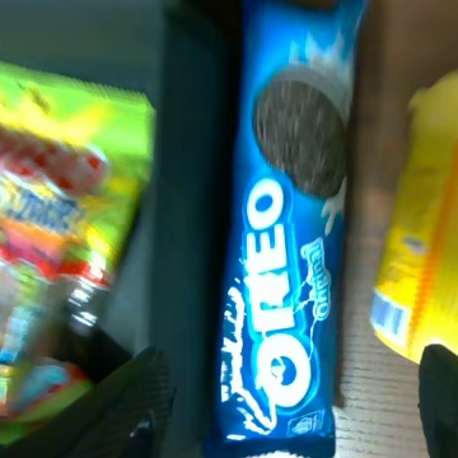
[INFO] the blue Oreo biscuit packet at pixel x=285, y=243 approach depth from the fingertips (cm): 6
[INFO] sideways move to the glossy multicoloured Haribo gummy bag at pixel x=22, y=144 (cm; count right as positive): -13
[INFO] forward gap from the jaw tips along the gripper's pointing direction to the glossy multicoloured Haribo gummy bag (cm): 12
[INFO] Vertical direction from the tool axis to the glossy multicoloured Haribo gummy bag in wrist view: up
